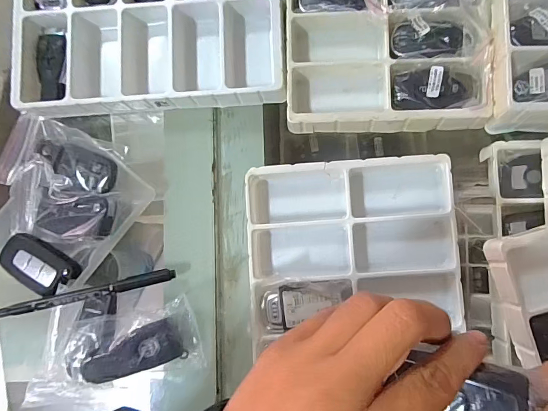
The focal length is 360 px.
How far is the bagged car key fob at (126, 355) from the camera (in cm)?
29.6
